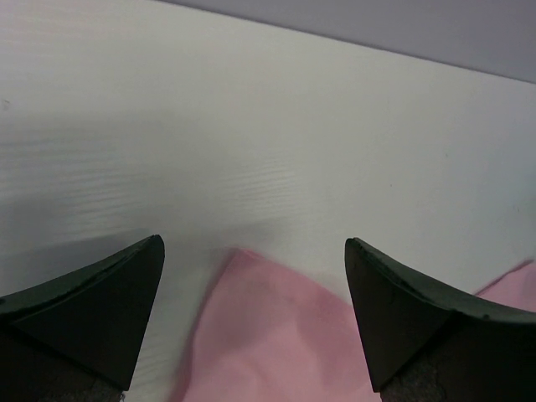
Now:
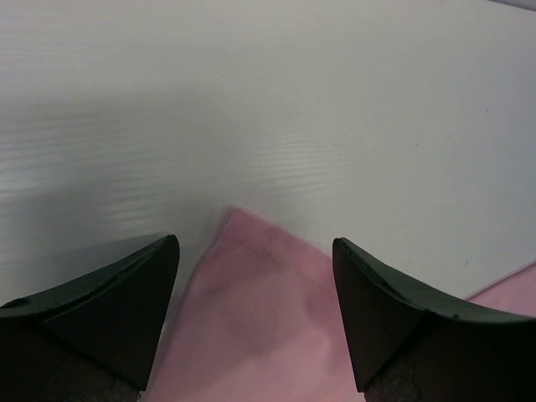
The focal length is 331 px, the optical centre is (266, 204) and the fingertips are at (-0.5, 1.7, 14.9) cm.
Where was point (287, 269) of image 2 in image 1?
[285, 299]
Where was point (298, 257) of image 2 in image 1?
[294, 288]
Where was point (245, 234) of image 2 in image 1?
[246, 271]
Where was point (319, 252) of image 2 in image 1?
[314, 283]
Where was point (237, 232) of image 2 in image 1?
[239, 269]
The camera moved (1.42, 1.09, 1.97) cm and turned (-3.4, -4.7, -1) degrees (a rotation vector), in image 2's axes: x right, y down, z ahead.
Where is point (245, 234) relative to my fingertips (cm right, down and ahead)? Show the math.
Same point in image 1: (246, 271)
Lens distortion: small
With the camera's turn undone = (246, 271) rotated by (3.4, 4.7, 1) degrees = (272, 251)
Disparity in x = 272 - 245 = 27 px
Pixels from centre = 272 - 266 = 6 px
Depth = (focal length · move right - pixels from centre · move ahead) / disparity = (331 · 1.42 - 6 · 1.97) / 27 = (470.02 - 11.82) / 27 = 458.2 / 27 = 17.0 cm
Right of the camera = (x - centre x) · depth / focal length = (245 - 266) · 17.0 / 331 = -1.1 cm
Down from the camera = (y - centre y) · depth / focal length = (234 - 204) · 17.0 / 331 = 1.5 cm
Offset = (right, down, depth) - fingertips = (-1.1, 1.5, 17.0) - (-0.5, 1.7, 14.9) = (-0.6, -0.2, 2.1) cm
Between the fingers? maybe
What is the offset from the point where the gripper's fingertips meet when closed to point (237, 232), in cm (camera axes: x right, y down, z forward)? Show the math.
Same point in image 1: (239, 269)
Lens distortion: small
With the camera's turn undone = (239, 269) rotated by (3.4, 4.7, 1) degrees = (265, 248)
Disparity in x = 265 - 237 = 28 px
Pixels from centre = 265 - 266 = -1 px
Depth = (focal length · move right - pixels from centre · move ahead) / disparity = (331 · 1.42 - (-1) · 1.97) / 28 = (470.02 - (-1.97)) / 28 = 471.99 / 28 = 16.9 cm
Right of the camera = (x - centre x) · depth / focal length = (237 - 266) · 16.9 / 331 = -1.5 cm
Down from the camera = (y - centre y) · depth / focal length = (232 - 204) · 16.9 / 331 = 1.4 cm
Offset = (right, down, depth) - fingertips = (-1.5, 1.4, 16.9) - (-0.5, 1.7, 14.9) = (-1.0, -0.3, 2.0) cm
Between the fingers? maybe
